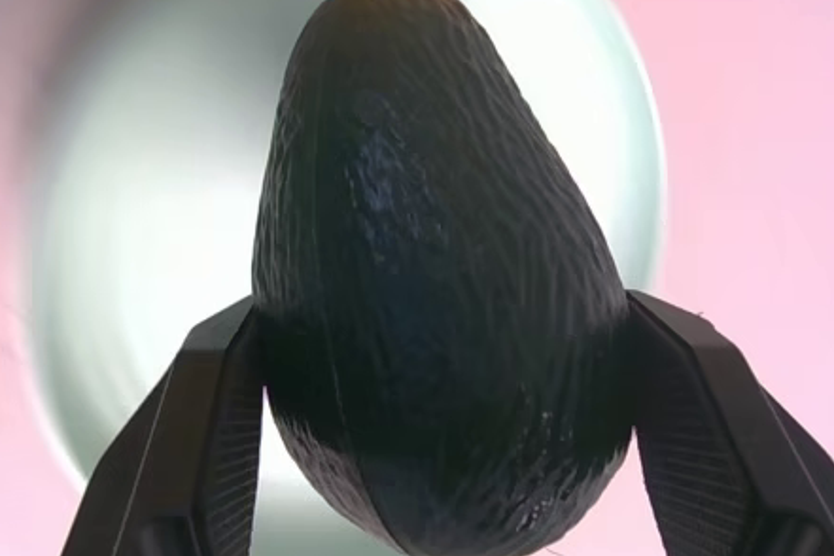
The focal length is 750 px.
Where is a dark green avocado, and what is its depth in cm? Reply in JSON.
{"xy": [439, 294], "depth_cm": 8.9}
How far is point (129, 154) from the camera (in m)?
0.170
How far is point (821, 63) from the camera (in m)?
0.246
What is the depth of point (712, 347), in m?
0.100
